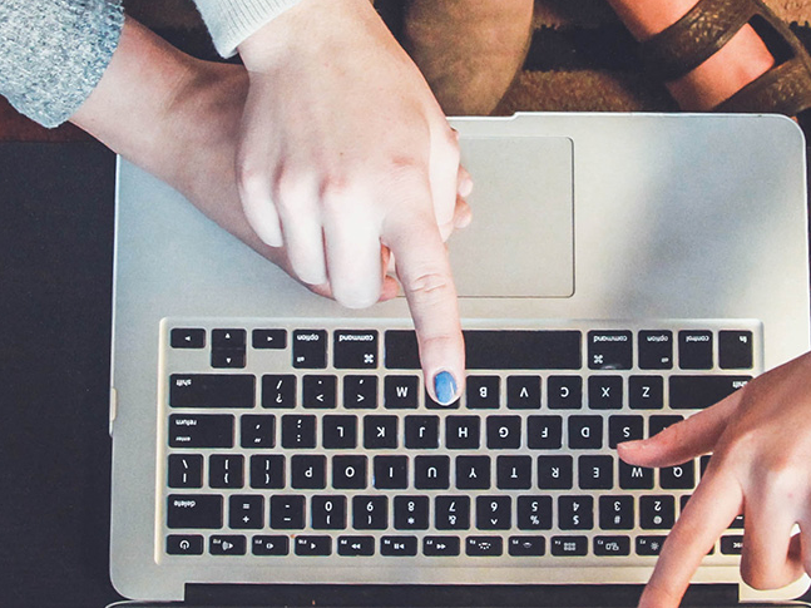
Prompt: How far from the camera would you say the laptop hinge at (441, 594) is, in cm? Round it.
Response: 55 centimetres

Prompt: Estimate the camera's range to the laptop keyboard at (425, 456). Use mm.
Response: 546 millimetres

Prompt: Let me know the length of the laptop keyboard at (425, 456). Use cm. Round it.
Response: 25 centimetres

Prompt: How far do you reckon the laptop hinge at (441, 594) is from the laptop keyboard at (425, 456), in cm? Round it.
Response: 6 centimetres

